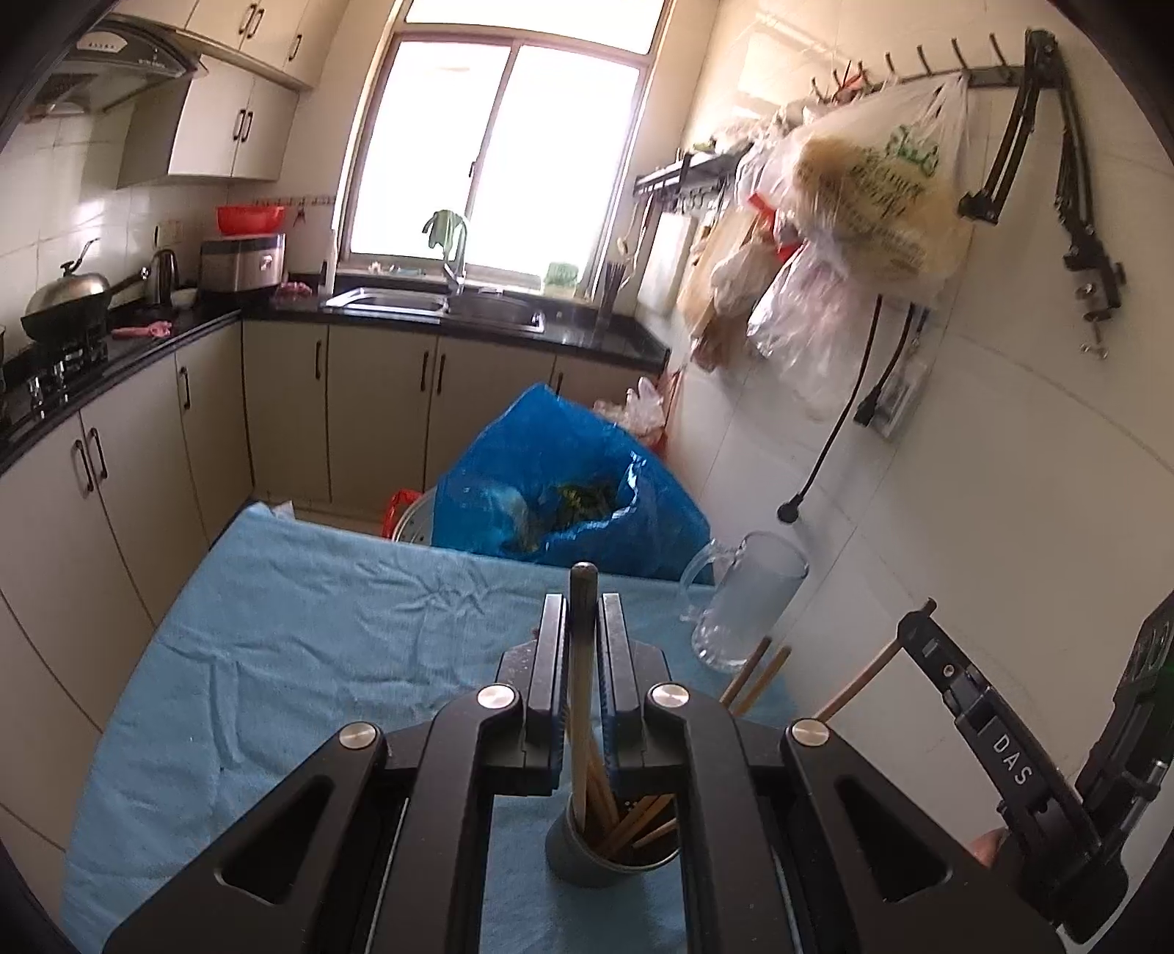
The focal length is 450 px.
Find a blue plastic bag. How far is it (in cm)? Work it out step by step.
Location: (495, 501)
Opposite edges: (458, 461), (690, 498)
Size in pixels = √((690 − 458)² + (498 − 461)²) = 235 px
Physical size ≈ 40.6 cm
Depth = focal length × physical size ÷ size in pixels = 450 × 40.6 ÷ 235 = 77.7 cm
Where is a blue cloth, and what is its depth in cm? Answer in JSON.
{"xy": [303, 630], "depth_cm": 37.4}
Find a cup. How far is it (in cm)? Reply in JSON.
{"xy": [768, 571], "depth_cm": 41.2}
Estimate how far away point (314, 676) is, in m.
0.34
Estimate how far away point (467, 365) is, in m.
1.32
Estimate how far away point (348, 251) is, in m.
1.60
